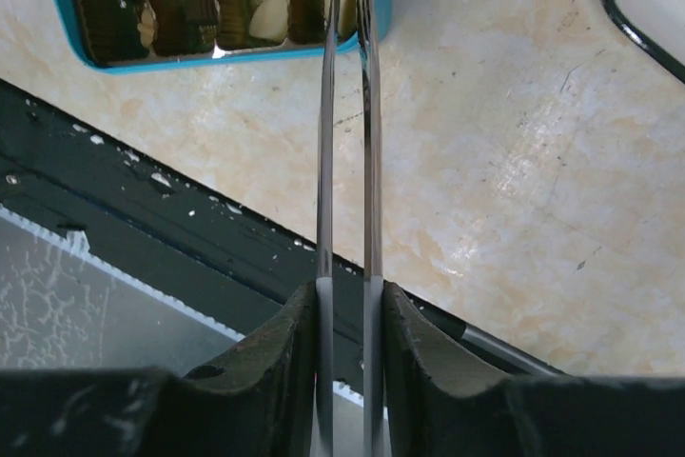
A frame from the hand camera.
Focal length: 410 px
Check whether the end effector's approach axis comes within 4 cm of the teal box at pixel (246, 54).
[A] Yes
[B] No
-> B
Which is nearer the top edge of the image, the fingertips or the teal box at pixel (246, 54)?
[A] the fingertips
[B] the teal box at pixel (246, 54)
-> B
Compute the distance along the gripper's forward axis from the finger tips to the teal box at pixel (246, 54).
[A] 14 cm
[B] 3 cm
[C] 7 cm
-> A
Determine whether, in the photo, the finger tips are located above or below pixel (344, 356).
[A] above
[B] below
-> A
